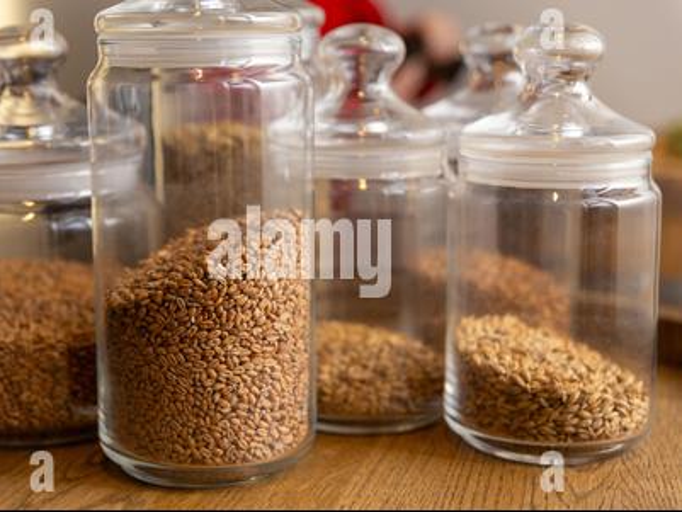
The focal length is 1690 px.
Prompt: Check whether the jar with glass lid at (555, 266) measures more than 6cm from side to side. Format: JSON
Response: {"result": true}

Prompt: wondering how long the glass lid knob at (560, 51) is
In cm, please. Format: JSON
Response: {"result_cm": 4.2}

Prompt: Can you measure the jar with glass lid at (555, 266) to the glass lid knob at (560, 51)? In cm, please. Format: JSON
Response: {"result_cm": 11.9}

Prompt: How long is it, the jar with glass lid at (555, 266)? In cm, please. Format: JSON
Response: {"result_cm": 21.2}

